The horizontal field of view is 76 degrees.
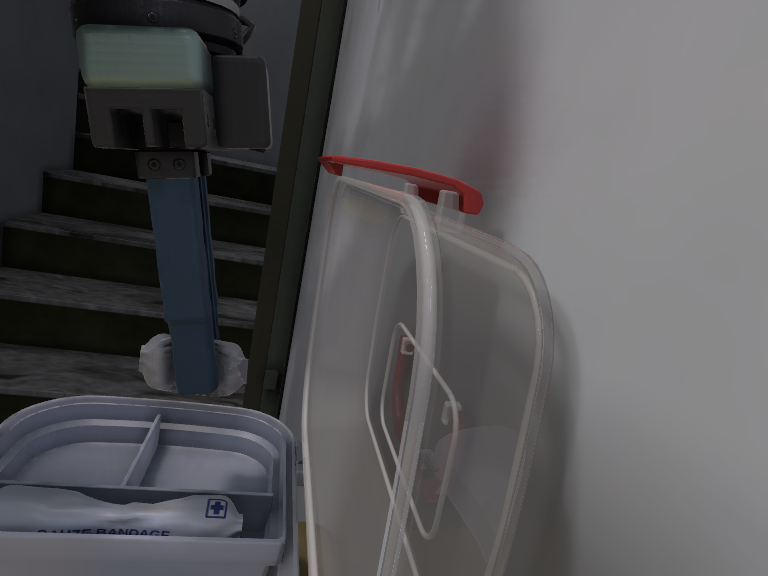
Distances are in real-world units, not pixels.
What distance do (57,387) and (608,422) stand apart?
5.113ft

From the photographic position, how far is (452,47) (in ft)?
0.818

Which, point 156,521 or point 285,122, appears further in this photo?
point 285,122

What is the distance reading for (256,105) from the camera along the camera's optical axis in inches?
7.82

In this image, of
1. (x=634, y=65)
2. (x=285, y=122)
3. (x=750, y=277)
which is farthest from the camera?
(x=285, y=122)

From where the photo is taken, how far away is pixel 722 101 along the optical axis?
8.7 cm

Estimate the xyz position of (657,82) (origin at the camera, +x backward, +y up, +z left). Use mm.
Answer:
(-103, 43, -58)

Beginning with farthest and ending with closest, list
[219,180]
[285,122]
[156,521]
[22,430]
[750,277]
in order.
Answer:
[219,180], [285,122], [22,430], [156,521], [750,277]

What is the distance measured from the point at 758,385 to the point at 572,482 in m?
0.050

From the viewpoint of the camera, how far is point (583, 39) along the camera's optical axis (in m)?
0.133

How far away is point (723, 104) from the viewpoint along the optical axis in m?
0.086

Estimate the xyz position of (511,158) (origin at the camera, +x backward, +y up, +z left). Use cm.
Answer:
(-16.5, 4.4, -4.3)

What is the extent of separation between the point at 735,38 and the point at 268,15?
344.5 cm

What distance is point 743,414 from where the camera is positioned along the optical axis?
75 millimetres

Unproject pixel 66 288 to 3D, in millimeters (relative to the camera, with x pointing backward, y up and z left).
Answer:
(-1620, -2, 1052)

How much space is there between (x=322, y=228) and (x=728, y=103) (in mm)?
756

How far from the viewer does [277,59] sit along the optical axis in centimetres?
308.7

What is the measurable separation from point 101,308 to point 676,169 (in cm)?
172.4

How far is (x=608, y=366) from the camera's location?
10.5 centimetres

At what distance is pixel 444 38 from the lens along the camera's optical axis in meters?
0.266

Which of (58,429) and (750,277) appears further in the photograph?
(58,429)

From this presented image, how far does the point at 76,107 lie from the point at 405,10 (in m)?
2.247

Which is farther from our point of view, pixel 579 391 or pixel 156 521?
pixel 156 521
